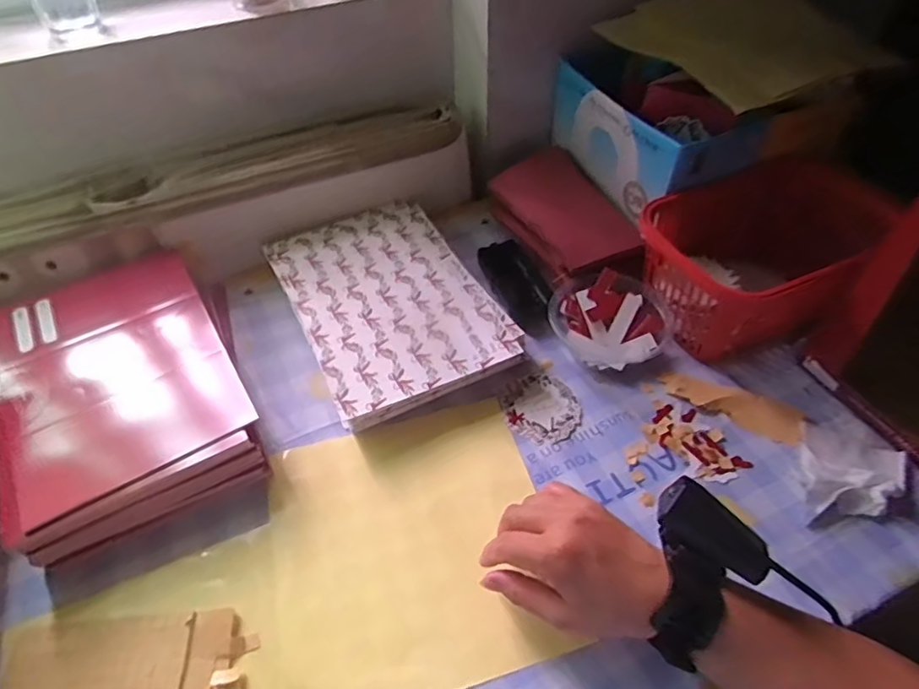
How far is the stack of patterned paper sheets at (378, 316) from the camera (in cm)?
59.8
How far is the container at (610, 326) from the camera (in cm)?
57.3
